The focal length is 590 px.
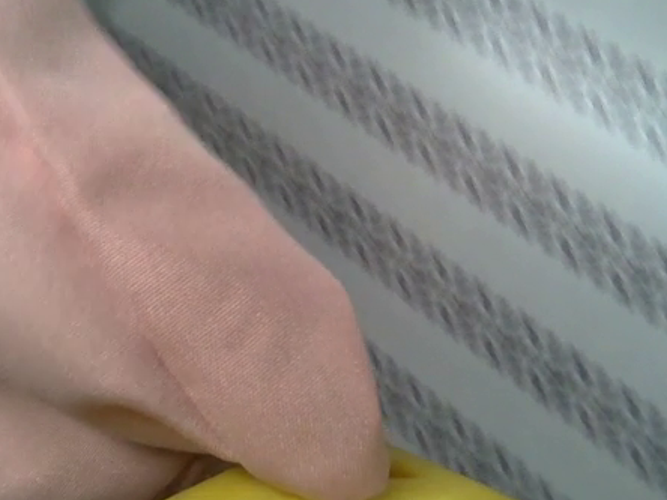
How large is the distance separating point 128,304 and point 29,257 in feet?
0.038

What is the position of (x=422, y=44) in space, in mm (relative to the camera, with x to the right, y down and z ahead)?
(98, -227, 651)

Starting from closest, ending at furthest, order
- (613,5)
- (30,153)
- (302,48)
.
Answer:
(30,153)
(613,5)
(302,48)

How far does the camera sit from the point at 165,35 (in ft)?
2.530

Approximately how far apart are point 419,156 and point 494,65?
123 millimetres

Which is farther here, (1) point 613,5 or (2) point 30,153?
(1) point 613,5

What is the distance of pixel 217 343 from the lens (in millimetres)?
66

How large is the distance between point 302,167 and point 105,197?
0.657 meters

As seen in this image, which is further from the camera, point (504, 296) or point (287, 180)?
point (287, 180)

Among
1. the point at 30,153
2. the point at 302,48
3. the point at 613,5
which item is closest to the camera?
the point at 30,153

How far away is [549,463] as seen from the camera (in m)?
0.632

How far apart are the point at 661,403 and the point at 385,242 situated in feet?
1.068

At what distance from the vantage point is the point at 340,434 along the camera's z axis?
2.74 inches

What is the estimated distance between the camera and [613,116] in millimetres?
588

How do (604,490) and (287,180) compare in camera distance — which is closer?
(604,490)

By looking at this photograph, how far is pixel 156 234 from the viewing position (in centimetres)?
6.6

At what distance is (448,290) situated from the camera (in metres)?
0.661

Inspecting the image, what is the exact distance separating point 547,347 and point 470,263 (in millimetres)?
118

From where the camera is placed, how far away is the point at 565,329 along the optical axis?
2.026ft

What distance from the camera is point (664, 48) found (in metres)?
0.567

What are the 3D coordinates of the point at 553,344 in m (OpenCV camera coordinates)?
(0.231, 0.099, 0.623)

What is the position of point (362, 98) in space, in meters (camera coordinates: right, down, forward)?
(0.034, -0.175, 0.681)

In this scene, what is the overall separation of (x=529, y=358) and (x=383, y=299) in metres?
0.171
